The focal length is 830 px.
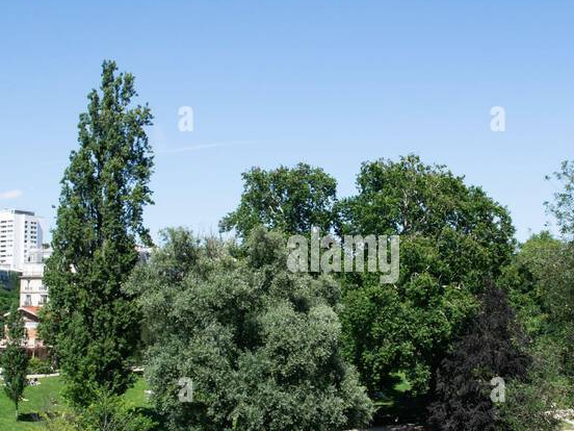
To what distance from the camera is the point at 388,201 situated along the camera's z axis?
148 ft

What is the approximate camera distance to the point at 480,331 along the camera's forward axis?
1549 inches

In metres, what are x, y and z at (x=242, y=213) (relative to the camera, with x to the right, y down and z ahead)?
(-2.72, -0.03, 52.92)

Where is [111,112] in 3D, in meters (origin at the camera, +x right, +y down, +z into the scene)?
(-7.80, -4.50, 38.81)

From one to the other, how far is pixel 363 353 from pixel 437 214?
353 inches

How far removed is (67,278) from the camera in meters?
37.2

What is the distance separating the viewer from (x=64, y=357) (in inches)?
1421

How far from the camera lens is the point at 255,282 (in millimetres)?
31262

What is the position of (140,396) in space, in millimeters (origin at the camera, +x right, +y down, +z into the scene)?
(-9582, 11899, 54726)

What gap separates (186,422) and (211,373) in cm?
221

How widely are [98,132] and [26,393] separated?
20.3 metres

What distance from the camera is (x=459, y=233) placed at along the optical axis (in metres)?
44.3

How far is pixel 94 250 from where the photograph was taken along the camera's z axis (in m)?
37.4

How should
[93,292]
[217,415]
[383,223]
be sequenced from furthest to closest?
[383,223], [93,292], [217,415]

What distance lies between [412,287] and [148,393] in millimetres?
15149

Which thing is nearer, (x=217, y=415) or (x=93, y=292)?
(x=217, y=415)

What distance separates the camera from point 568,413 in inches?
876

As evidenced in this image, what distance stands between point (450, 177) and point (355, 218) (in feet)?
20.7

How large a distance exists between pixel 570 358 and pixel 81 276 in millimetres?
21573

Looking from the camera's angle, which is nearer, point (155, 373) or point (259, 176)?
point (155, 373)

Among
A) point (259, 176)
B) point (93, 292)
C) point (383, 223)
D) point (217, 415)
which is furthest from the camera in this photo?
point (259, 176)

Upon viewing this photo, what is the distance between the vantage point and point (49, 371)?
58707mm
